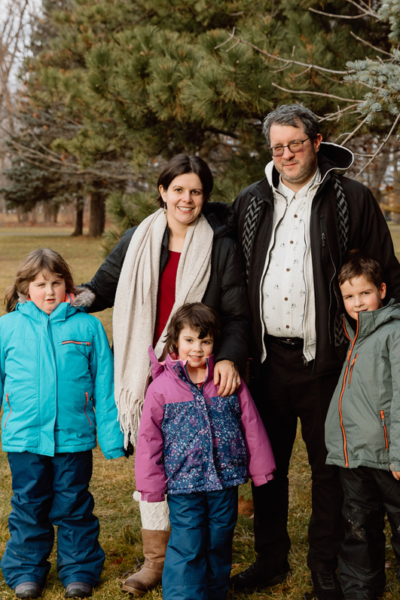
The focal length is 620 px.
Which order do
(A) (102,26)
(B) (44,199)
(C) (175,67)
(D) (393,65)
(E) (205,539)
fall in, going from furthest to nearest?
(B) (44,199) → (A) (102,26) → (C) (175,67) → (D) (393,65) → (E) (205,539)

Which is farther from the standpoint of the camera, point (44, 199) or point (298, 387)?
point (44, 199)

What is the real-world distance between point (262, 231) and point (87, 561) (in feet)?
5.57

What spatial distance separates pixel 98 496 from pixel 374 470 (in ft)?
6.57

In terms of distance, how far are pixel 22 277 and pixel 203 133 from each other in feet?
16.8

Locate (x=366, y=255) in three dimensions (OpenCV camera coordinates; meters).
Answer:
(0.72, -0.19, 2.69)

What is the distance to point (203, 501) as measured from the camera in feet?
8.35

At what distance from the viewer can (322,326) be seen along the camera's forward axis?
2594mm

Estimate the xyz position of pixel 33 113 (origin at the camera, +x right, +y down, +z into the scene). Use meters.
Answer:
(-5.39, -6.03, 20.39)

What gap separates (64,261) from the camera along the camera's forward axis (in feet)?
9.88

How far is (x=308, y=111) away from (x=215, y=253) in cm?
71

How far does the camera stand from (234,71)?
17.8 feet

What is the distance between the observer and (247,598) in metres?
2.76

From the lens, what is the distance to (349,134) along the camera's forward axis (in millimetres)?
3656

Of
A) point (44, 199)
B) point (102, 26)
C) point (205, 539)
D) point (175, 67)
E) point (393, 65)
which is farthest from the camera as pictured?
point (44, 199)

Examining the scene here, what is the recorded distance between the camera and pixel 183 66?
19.6 feet

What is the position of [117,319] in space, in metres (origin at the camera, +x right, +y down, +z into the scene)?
(-0.37, 0.09, 2.79)

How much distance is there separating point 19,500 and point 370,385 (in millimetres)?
1626

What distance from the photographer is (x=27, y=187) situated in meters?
22.7

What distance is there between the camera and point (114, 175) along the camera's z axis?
11948mm

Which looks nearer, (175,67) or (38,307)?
(38,307)

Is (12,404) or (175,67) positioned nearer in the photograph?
(12,404)

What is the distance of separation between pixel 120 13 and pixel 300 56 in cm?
360
